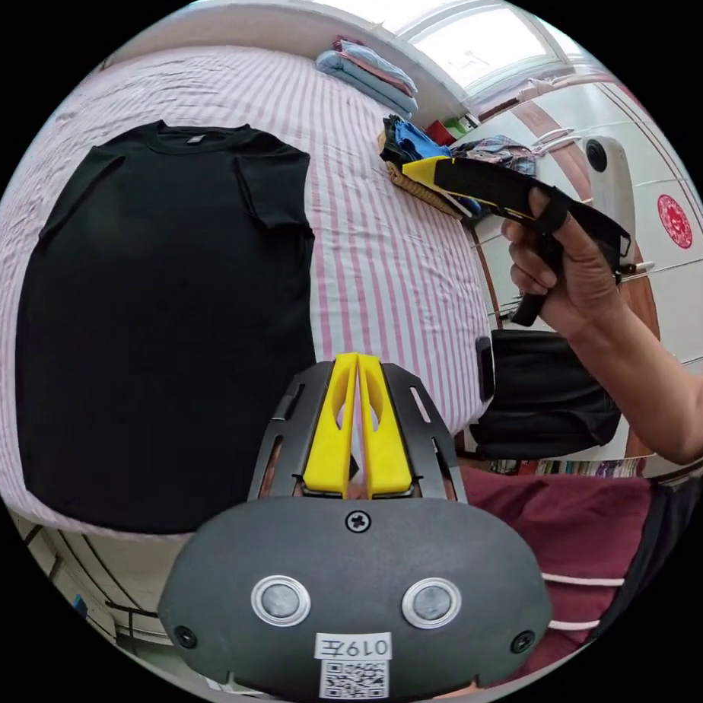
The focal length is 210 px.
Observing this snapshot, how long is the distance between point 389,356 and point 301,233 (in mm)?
257

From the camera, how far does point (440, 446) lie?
2.81 inches

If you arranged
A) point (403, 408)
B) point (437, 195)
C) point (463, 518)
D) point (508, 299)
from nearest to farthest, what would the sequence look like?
point (463, 518), point (403, 408), point (437, 195), point (508, 299)

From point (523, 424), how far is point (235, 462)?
1288mm

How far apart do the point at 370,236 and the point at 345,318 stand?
0.657 ft

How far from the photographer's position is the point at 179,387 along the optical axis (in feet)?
0.65

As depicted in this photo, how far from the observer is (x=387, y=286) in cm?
40.7

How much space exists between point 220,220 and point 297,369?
0.821 feet

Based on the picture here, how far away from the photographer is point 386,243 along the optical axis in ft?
1.41

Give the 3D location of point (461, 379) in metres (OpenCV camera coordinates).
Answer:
(0.286, 0.071, 0.516)

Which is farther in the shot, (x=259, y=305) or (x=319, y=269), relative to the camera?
(x=319, y=269)

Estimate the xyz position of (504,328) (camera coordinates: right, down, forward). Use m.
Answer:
(0.951, -0.150, 1.137)

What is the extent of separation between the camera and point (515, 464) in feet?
4.26

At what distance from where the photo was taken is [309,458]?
6.8cm

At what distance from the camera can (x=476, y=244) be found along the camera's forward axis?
1219 millimetres

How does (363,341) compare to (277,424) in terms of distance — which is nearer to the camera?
(277,424)

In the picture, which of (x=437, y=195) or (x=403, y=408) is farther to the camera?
(x=437, y=195)

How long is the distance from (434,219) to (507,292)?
871 millimetres

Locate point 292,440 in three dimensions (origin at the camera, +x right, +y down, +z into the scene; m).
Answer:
(-0.022, 0.032, 0.073)

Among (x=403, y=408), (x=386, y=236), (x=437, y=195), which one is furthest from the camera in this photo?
(x=437, y=195)

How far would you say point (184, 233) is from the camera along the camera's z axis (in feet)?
0.71

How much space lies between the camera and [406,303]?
428mm

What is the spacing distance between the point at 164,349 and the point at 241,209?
23.4cm
